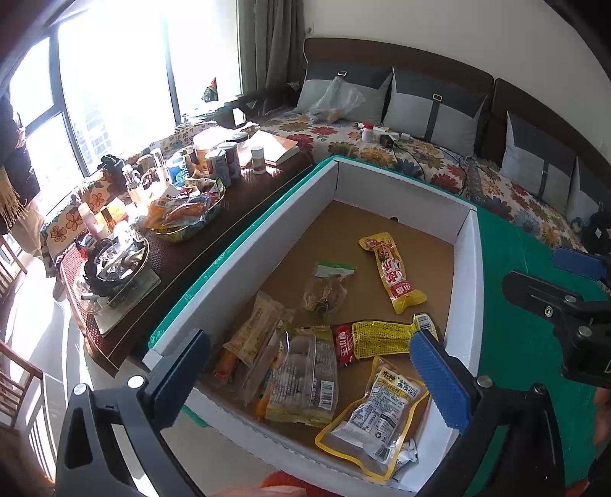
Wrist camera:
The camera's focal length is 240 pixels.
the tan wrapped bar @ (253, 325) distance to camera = 29.8 centimetres.
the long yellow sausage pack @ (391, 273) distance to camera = 36.3 centimetres.
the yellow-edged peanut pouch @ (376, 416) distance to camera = 21.5 centimetres.
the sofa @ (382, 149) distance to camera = 92.3 centimetres.
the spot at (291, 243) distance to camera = 41.5 centimetres.
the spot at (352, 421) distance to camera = 21.4 centimetres.
